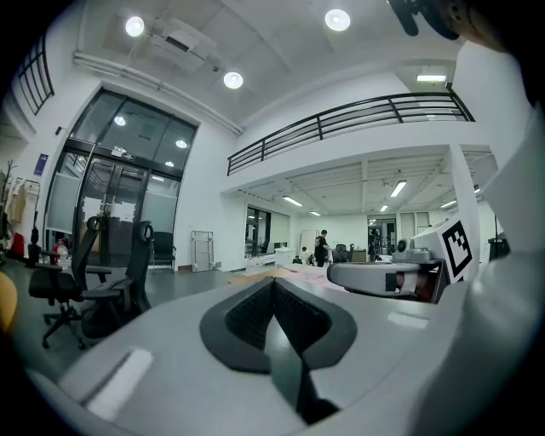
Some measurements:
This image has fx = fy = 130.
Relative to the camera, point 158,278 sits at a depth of 7ft.
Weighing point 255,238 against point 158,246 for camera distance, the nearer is point 158,246.
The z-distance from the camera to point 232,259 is 14ft.
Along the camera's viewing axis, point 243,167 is 12ft out.
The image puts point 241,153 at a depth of 13ft.
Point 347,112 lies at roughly 6ft from the camera.
